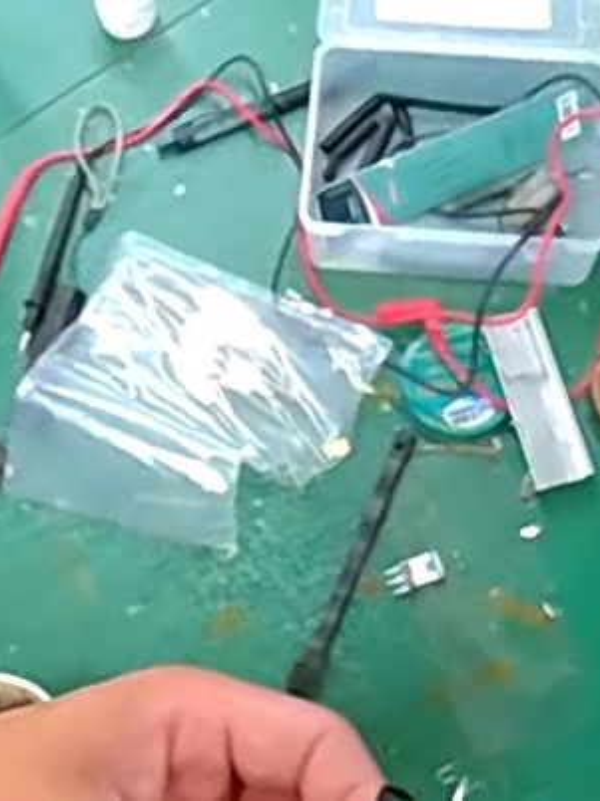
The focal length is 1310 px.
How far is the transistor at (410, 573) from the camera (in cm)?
68.3
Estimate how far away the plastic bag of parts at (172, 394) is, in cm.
70.6
